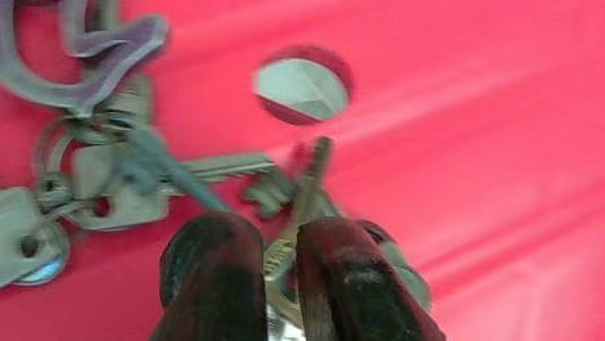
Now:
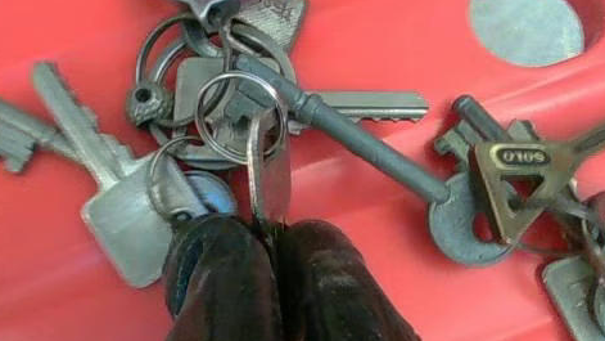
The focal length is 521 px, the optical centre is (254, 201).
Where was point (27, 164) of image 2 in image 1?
out of view
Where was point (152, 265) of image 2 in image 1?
out of view
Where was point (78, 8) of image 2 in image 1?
out of view
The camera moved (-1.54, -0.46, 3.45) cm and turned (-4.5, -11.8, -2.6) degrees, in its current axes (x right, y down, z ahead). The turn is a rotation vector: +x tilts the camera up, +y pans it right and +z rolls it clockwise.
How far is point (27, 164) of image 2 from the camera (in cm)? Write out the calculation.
Match in image 1: out of view, so can't triangulate
Estimated depth ≈ 11.9 cm
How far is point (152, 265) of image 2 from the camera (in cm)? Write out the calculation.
Match in image 1: out of view, so can't triangulate
Estimated depth ≈ 10.8 cm
